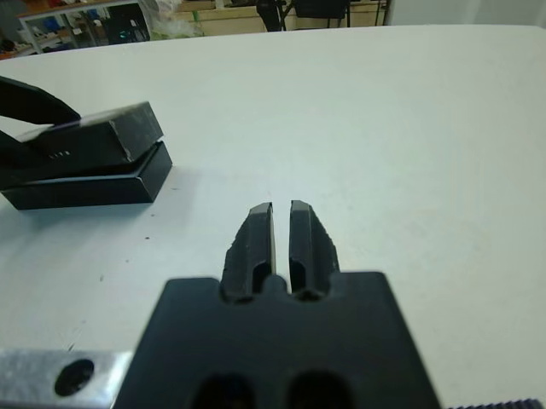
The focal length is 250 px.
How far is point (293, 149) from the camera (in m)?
0.248
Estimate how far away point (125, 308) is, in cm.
14.8
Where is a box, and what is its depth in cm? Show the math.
Pixel: (135, 182)
Edge pixels: (36, 208), (170, 167)
Size in the image = sqrt((170 - 36)^2 + (208 - 167)^2) = 140 px
Physical size: about 11.7 cm
Distance from the camera = focal length * physical size / size in the image = 250 * 11.7 / 140 = 20.9 cm
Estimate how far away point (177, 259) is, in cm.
16.9
